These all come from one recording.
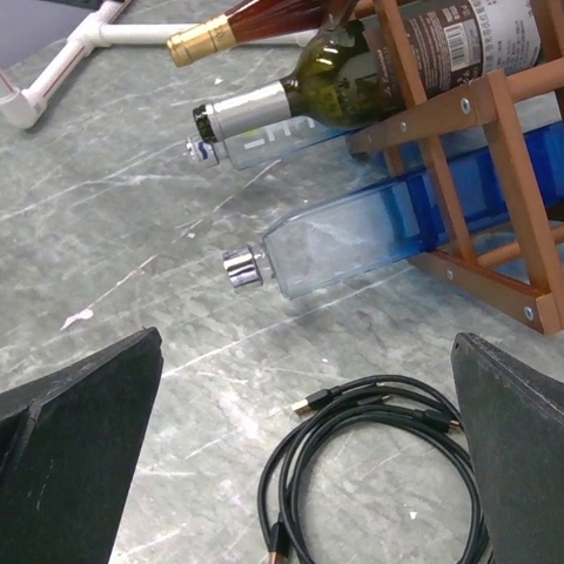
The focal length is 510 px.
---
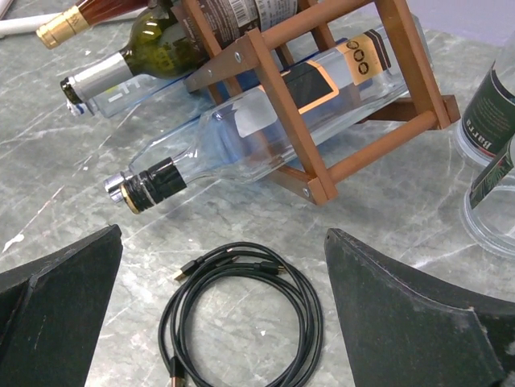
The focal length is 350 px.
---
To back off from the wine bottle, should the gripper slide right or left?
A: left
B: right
B

